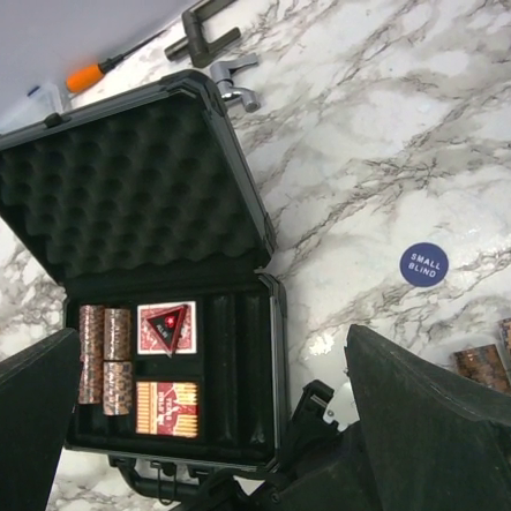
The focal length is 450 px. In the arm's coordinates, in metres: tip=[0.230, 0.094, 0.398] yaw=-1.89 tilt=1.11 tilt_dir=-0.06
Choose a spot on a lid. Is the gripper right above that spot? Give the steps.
Lid: pixel (133, 181)
Going straight down, the gripper lands at: (395, 353)
Gap right in the image ~ -0.232 m
Gap up in the image ~ 0.187 m
Image right, in the arm's axes = (cos(yaw), sin(yaw)) = (cos(-1.89), sin(-1.89)) = (-0.314, -0.949)
Image up, in the arm's axes = (-sin(yaw), cos(yaw)) = (0.949, -0.314)
Move = gap right * image right + gap up * image up = -0.232 * (-0.314, -0.949) + 0.187 * (0.949, -0.314) = (0.250, 0.161) m
Target = tip + move = (0.230, 0.094) + (0.250, 0.161) = (0.480, 0.255) m
Distance to move = sqrt(0.250**2 + 0.161**2) = 0.297 m
Lined up (within 0.02 m)? 0.297 >= 0.02, so no
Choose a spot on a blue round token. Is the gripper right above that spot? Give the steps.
Blue round token: pixel (423, 265)
Going straight down, the gripper lands at: (395, 353)
Gap right in the image ~ 0.036 m
Gap up in the image ~ 0.092 m
Image right, in the arm's axes = (cos(yaw), sin(yaw)) = (cos(-1.89), sin(-1.89)) = (-0.314, -0.949)
Image up, in the arm's axes = (-sin(yaw), cos(yaw)) = (0.949, -0.314)
Move = gap right * image right + gap up * image up = 0.036 * (-0.314, -0.949) + 0.092 * (0.949, -0.314) = (0.076, -0.063) m
Target = tip + move = (0.230, 0.094) + (0.076, -0.063) = (0.306, 0.031) m
Distance to move = sqrt(0.076**2 + (-0.063)**2) = 0.099 m
Lined up (within 0.02 m)? 0.099 >= 0.02, so no
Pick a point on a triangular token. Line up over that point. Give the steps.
Triangular token: pixel (166, 323)
Going straight down, the gripper lands at: (395, 353)
Gap right in the image ~ -0.272 m
Gap up in the image ~ 0.045 m
Image right, in the arm's axes = (cos(yaw), sin(yaw)) = (cos(-1.89), sin(-1.89)) = (-0.314, -0.949)
Image up, in the arm's axes = (-sin(yaw), cos(yaw)) = (0.949, -0.314)
Move = gap right * image right + gap up * image up = -0.272 * (-0.314, -0.949) + 0.045 * (0.949, -0.314) = (0.128, 0.244) m
Target = tip + move = (0.230, 0.094) + (0.128, 0.244) = (0.358, 0.338) m
Distance to move = sqrt(0.128**2 + 0.244**2) = 0.276 m
Already lined up (within 0.02 m)? 0.276 >= 0.02, so no
